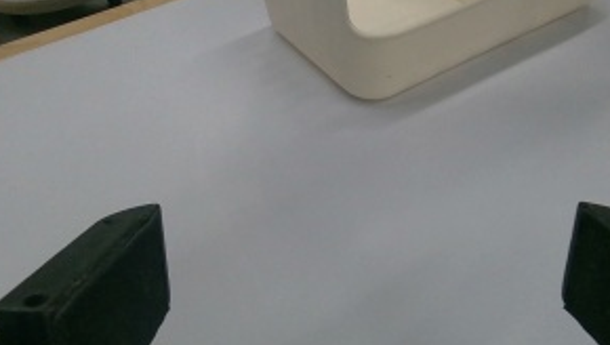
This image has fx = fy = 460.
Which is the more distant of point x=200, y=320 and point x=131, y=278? point x=200, y=320
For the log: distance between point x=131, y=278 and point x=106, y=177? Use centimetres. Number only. 18.9
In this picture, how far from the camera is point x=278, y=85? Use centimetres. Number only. 29.6
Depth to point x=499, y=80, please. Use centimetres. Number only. 28.1
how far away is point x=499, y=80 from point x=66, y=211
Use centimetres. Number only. 25.9
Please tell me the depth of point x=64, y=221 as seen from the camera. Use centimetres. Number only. 23.1
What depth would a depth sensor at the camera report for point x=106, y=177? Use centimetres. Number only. 25.1
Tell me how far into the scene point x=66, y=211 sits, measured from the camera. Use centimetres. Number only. 23.6
